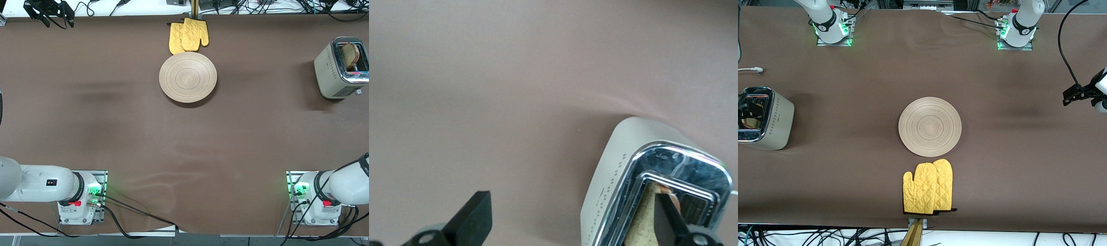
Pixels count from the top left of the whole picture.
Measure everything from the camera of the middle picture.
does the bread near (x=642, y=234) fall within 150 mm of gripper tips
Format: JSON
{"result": false}

